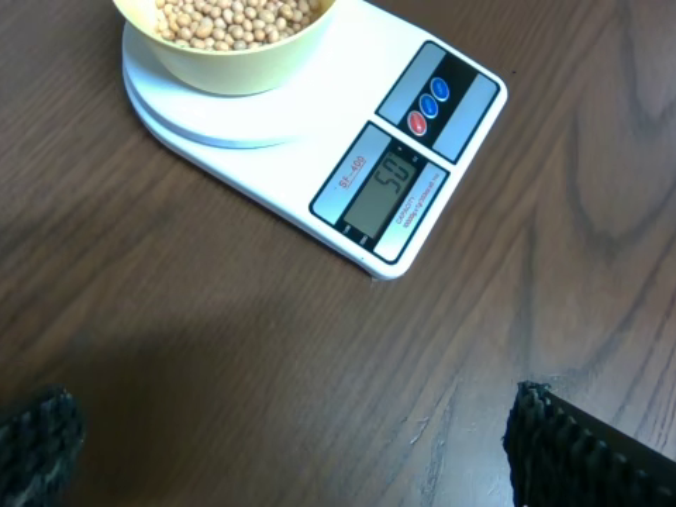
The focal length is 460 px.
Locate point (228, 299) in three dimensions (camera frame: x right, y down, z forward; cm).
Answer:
(-5.9, 2.5, 24.1)

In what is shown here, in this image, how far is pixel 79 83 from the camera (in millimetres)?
280

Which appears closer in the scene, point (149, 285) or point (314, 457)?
point (314, 457)

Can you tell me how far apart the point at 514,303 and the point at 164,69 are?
0.231m

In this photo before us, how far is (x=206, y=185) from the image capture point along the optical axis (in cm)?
26.3

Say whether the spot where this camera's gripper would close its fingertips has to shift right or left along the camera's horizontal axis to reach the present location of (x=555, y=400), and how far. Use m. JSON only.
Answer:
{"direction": "right", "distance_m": 0.051}

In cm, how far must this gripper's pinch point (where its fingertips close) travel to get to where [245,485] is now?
14.2

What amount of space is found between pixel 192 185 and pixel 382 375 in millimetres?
151

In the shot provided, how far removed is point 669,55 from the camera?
1.090ft

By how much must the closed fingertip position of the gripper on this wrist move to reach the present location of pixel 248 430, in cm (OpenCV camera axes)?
(-3.4, 5.2, 12.5)

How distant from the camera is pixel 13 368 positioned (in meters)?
0.217

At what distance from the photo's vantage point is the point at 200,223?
0.835 ft

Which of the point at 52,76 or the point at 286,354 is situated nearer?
the point at 286,354

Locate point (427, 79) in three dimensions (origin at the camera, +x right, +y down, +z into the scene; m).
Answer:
(0.053, -0.105, 0.280)

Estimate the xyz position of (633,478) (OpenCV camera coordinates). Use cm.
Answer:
(4.2, 3.2, 6.9)

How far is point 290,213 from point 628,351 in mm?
193

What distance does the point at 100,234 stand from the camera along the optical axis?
0.247 meters

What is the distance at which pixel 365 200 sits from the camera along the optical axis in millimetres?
249

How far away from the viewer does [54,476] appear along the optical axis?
85 mm

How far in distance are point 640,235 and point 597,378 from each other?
0.091 metres

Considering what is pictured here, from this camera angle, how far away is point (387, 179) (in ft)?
0.838

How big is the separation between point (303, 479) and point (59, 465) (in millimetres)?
147

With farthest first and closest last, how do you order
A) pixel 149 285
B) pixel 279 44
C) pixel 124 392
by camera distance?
pixel 149 285
pixel 124 392
pixel 279 44

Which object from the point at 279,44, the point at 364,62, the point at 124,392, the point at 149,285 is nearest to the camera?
the point at 279,44

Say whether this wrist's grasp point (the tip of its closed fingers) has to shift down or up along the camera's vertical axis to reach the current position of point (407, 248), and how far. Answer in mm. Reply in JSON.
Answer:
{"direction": "up", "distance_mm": 36}

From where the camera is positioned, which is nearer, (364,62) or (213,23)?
(213,23)

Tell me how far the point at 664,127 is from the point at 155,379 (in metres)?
0.344
